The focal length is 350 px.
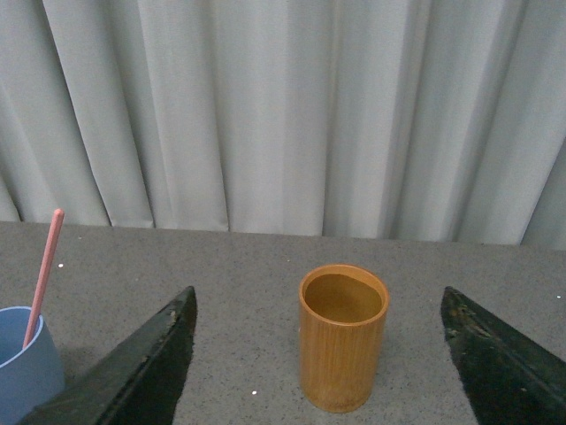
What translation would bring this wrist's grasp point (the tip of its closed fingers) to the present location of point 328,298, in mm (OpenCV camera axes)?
(39, 63, 267)

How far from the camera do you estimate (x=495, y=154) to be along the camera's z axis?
59.1cm

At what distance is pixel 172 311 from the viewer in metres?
0.09

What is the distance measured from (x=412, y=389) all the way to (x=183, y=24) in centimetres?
53.2

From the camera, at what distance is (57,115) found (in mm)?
552

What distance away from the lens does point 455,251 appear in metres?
0.60

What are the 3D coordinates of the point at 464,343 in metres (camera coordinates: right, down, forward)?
(0.045, 0.031, 0.087)

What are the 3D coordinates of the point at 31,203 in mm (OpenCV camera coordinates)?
(-490, -27, 677)

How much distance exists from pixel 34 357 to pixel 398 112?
1.732 feet

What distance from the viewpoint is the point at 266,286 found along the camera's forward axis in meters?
0.52

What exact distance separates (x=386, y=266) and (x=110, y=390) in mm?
537

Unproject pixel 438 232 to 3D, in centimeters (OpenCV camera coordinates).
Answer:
(28.0, 2.8, 63.4)

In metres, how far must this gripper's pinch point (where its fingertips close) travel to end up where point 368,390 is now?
0.31

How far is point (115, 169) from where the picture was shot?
58.6 cm

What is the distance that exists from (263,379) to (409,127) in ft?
1.41

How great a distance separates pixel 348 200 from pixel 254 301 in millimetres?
258

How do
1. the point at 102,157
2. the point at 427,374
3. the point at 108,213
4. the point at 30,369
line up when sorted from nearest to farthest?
the point at 30,369
the point at 427,374
the point at 102,157
the point at 108,213

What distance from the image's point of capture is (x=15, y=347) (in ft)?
1.16

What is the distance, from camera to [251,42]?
1.639 feet

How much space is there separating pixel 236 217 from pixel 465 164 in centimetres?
40.2

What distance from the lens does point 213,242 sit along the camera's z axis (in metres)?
0.62

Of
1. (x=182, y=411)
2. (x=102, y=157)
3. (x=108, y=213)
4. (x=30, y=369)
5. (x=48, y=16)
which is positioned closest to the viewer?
(x=30, y=369)

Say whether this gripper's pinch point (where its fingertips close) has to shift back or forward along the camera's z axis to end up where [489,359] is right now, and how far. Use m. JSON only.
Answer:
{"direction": "back", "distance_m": 0.022}

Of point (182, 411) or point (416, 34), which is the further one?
point (416, 34)

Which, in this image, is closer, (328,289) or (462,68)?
(328,289)

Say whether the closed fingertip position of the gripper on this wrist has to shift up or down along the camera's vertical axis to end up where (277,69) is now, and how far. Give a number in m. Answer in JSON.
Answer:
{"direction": "up", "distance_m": 0.234}
